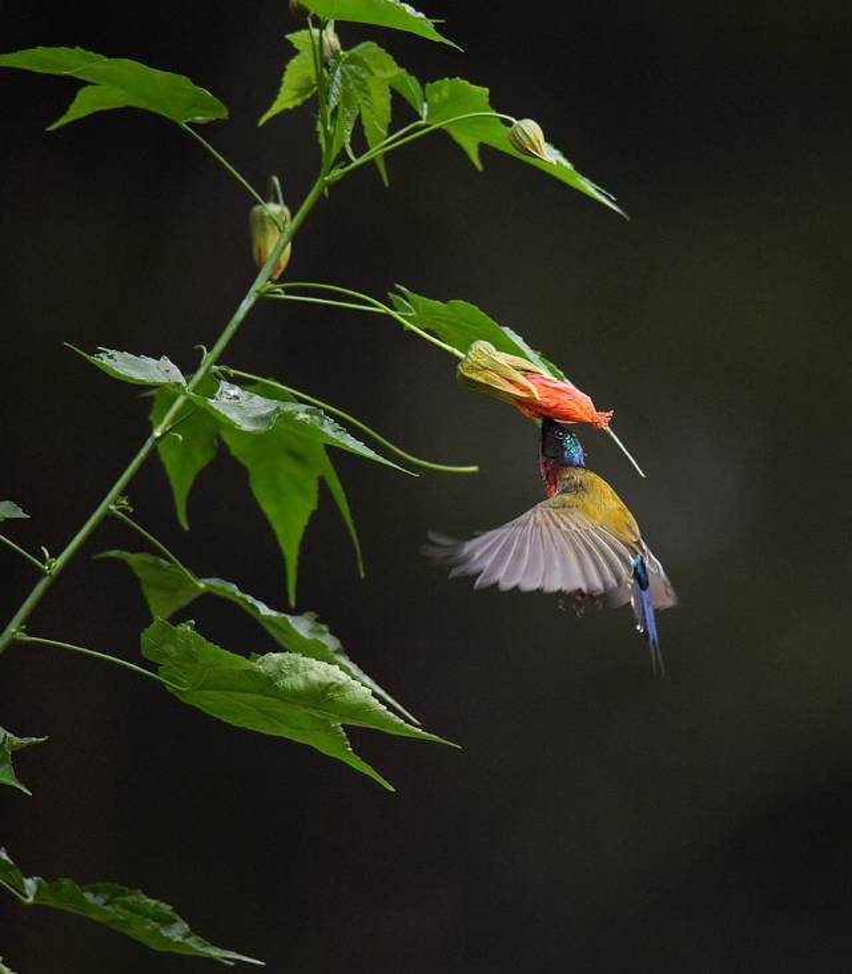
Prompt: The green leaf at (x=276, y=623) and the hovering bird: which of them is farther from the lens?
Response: the hovering bird

